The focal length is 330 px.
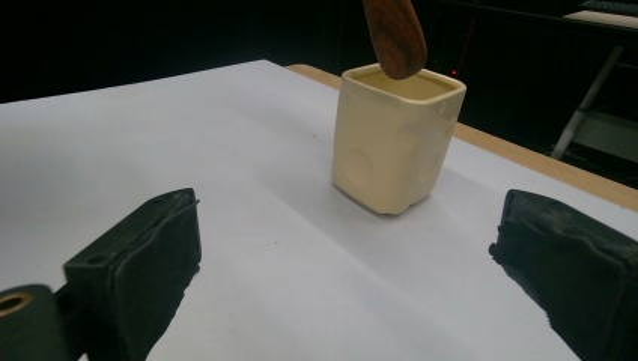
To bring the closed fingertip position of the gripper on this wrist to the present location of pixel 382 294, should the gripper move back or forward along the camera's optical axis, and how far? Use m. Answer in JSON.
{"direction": "forward", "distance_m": 0.110}

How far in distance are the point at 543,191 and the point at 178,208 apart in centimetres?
37.6

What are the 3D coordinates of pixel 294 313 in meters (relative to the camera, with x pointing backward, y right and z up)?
(-0.207, -0.015, -0.084)

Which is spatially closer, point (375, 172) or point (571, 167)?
point (375, 172)

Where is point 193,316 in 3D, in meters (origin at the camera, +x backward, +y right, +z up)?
(-0.200, -0.077, -0.084)

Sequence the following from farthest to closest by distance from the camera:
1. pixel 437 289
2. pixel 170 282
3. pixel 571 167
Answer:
pixel 571 167, pixel 437 289, pixel 170 282

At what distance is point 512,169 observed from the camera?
0.37 m

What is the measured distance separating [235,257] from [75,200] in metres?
0.16

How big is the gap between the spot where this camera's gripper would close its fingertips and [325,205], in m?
0.18

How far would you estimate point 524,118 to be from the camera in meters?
1.64

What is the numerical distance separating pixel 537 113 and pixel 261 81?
1708 millimetres

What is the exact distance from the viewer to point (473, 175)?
35.6cm

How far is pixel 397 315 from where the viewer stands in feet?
0.69

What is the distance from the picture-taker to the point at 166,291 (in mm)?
71

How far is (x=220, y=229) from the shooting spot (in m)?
0.26

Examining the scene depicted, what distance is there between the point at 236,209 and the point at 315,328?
12.7 centimetres

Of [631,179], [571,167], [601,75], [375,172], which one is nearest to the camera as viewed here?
[375,172]

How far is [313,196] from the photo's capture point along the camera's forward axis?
0.30 meters

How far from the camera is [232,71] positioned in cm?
57.5

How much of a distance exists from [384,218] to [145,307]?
241mm

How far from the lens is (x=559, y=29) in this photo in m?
0.90

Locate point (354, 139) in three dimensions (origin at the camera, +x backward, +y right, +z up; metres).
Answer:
(-0.266, 0.029, 0.033)

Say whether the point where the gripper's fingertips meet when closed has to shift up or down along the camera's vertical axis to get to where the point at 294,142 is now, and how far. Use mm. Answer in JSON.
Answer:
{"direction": "up", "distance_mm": 52}

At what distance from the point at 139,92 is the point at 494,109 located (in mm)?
1694

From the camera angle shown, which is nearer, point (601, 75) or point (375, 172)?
point (375, 172)

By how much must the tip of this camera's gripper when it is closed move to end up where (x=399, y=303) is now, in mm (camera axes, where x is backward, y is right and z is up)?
(-105, 45, -75)

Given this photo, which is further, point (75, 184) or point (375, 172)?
point (75, 184)
